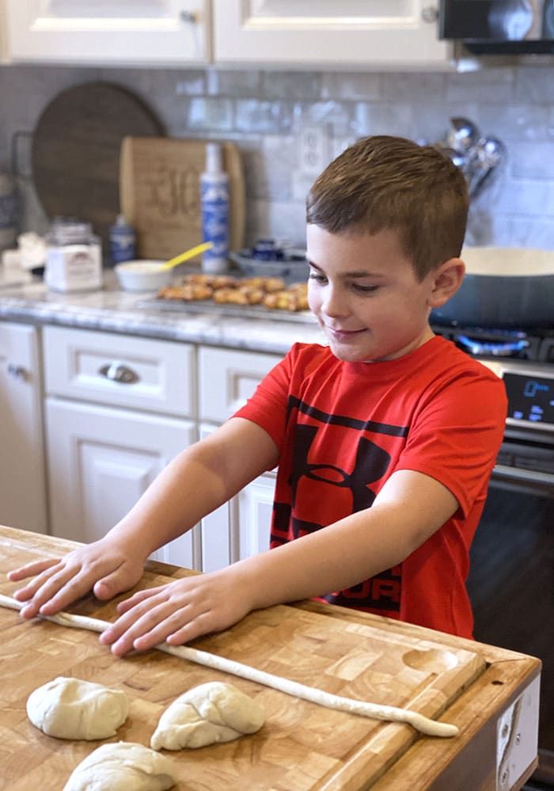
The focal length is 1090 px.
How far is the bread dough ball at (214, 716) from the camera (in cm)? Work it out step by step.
Edge pixels: (150, 740), (264, 714)
Actual span ~ 8.0 cm
Span in pixels = sqrt((264 - 150)**2 + (740 - 714)**2) = 117 px
Distance = focal length * actual span / span in pixels = 1090 * 8.0 / 117 = 74.5 cm
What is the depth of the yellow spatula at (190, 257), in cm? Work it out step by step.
Edge pixels: (163, 268), (212, 243)
Actual span ~ 12.7 cm
Span in pixels = sqrt((212 - 163)**2 + (268 - 243)**2) = 55 px
Distance = focal length * actual span / span in pixels = 1090 * 12.7 / 55 = 251.7 cm
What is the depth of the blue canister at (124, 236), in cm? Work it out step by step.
Edge pixels: (120, 214), (124, 262)
Actual span ~ 12.6 cm
Span in pixels = sqrt((124 - 120)**2 + (262 - 214)**2) = 48 px
Distance = focal length * actual span / span in pixels = 1090 * 12.6 / 48 = 286.1 cm
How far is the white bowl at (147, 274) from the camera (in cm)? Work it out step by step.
Edge pixels: (115, 273), (172, 273)
Actual span ~ 13.2 cm
Span in pixels = 172 - 115 = 57 px
Distance = focal length * actual span / span in pixels = 1090 * 13.2 / 57 = 252.4 cm
